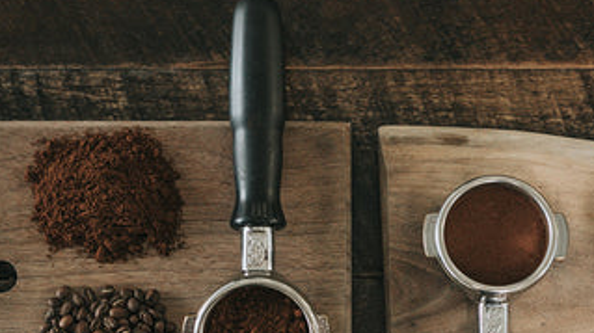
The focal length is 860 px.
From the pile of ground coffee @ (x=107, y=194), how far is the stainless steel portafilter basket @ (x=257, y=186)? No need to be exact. ~9 cm
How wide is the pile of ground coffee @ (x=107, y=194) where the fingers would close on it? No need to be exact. ~9 cm
